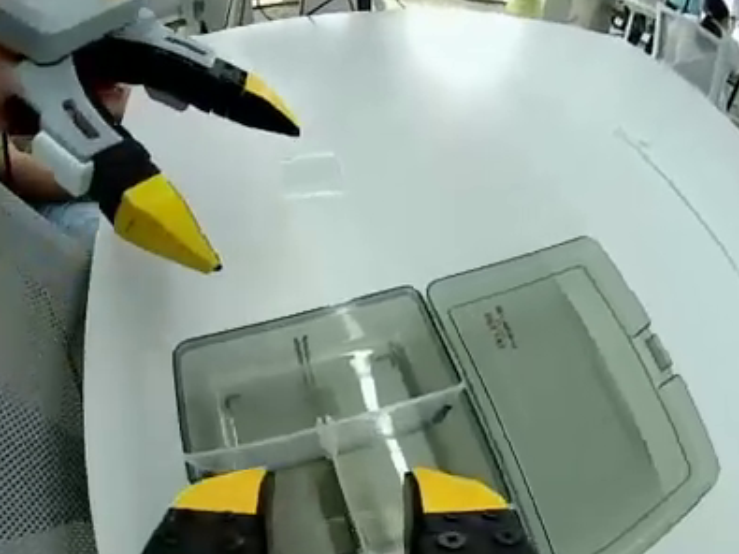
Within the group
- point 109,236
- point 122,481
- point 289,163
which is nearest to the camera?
point 122,481

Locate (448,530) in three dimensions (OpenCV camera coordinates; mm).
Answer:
(19, 55, 73)

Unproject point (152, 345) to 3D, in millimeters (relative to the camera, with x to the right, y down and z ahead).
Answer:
(-127, 40, 205)

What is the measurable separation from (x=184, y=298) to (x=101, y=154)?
12.3cm

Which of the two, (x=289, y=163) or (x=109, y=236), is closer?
(x=109, y=236)

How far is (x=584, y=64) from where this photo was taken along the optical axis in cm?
56.1

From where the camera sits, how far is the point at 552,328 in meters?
0.190

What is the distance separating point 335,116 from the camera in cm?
36.1

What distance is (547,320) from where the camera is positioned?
0.629 ft

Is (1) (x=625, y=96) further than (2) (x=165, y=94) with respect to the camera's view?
Yes

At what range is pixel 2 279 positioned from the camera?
17.0 centimetres

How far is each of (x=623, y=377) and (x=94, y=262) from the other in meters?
0.351

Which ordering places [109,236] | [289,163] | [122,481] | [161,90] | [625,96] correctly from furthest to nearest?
[625,96], [289,163], [109,236], [161,90], [122,481]

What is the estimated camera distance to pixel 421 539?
2.79 inches

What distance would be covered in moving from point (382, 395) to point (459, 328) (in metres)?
0.052

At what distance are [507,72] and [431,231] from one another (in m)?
0.358

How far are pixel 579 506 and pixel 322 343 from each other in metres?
0.148

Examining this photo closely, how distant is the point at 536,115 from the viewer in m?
0.397

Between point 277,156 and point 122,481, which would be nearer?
point 122,481

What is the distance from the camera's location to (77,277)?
23.2 cm

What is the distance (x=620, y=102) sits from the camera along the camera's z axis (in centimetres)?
47.3

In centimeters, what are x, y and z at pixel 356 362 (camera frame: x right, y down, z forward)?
(-0.7, 4.5, 20.7)

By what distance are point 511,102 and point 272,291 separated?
14.18 inches
